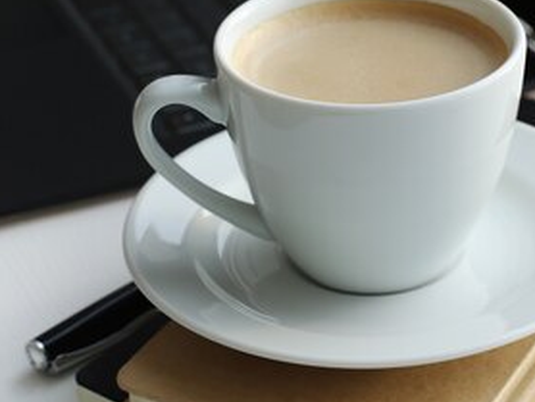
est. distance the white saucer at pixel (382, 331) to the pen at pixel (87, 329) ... 10.0 cm
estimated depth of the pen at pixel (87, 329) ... 68.0 cm
